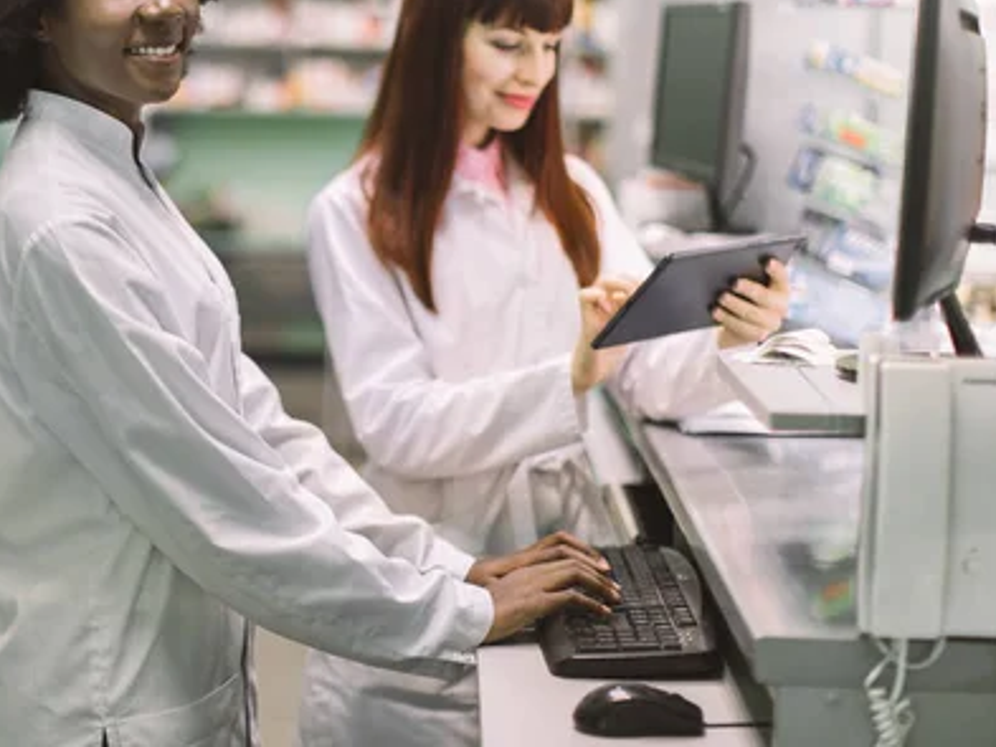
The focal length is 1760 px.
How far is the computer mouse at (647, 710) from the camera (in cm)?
174.0
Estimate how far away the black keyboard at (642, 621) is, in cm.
195.1
